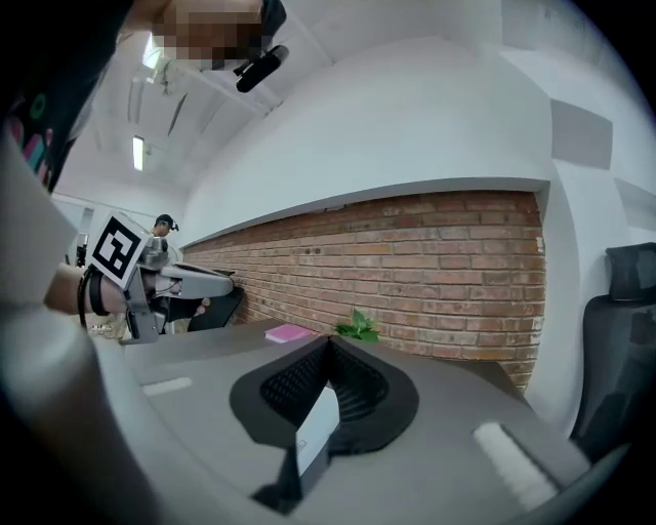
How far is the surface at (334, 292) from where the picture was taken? about 0.751 metres
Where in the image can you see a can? This photo doesn't show any can.
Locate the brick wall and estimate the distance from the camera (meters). (432, 256), 0.545 metres
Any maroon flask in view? no
